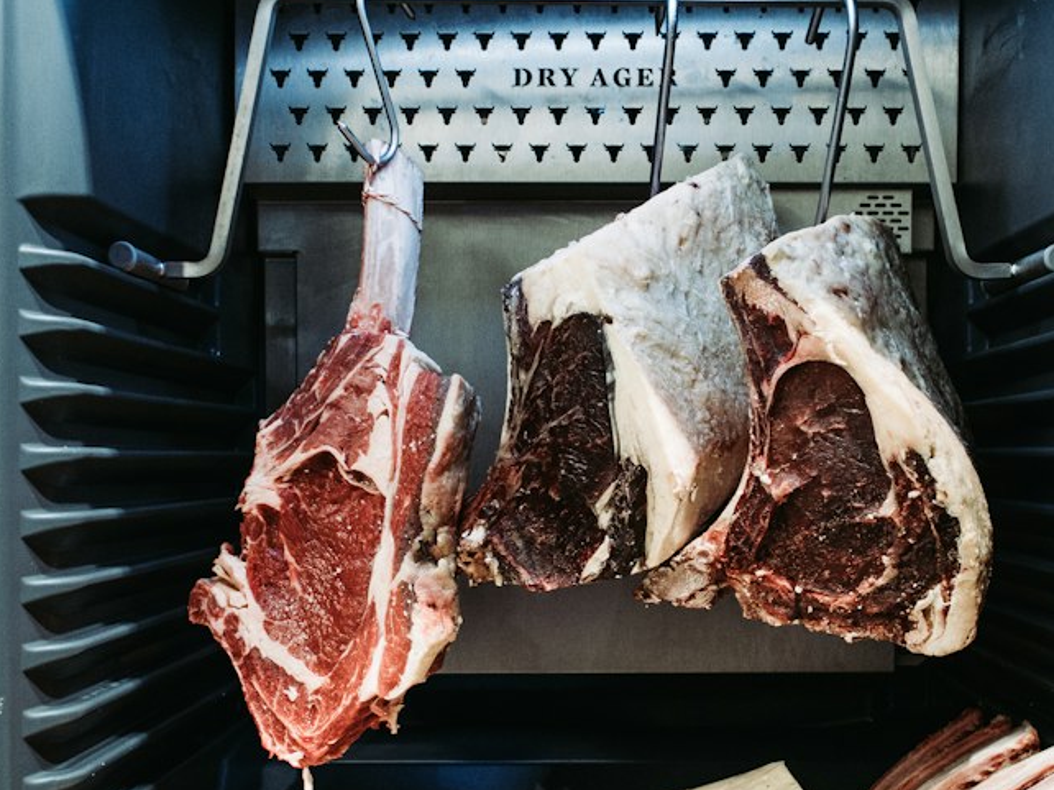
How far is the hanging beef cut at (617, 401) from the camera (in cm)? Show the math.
Edges: (666, 188), (592, 581)
Physical span: about 28.4 cm
Span in the image = sqrt((666 - 592)^2 + (581 - 188)^2) = 400 px
Focal length: about 1280 px
Depth = focal length * physical span / span in the image = 1280 * 28.4 / 400 = 90.9 cm
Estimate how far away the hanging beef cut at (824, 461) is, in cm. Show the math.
Edges: (846, 214), (846, 639)
Physical span: about 28.6 cm
Span in the image = 639 - 214 = 425 px
Depth = focal length * physical span / span in the image = 1280 * 28.6 / 425 = 86.1 cm
